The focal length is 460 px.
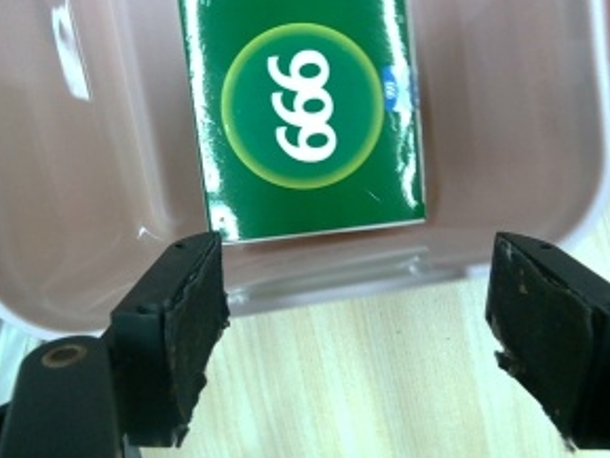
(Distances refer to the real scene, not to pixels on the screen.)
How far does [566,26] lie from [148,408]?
0.137 m

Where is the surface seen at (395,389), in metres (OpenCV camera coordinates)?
(0.050, 0.087, 0.248)

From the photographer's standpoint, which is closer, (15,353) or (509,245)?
(509,245)

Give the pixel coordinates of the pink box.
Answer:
(7,193)

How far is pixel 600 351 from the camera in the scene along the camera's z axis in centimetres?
6.7

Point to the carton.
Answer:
(302, 108)

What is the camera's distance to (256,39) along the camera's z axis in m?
0.158

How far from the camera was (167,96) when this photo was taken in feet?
0.743

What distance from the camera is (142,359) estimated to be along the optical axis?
0.070 m

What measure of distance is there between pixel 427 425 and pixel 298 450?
7.2cm

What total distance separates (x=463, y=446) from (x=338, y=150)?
19.1cm

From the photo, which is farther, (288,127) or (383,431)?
(383,431)

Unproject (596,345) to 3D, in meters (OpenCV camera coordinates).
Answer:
(0.044, 0.017, 0.067)

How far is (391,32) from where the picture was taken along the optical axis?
6.20 inches

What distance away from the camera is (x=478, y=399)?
0.250 m

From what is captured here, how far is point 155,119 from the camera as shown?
227 millimetres

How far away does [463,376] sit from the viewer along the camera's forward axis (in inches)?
9.76

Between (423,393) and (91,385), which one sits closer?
(91,385)

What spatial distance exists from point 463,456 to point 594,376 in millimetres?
218
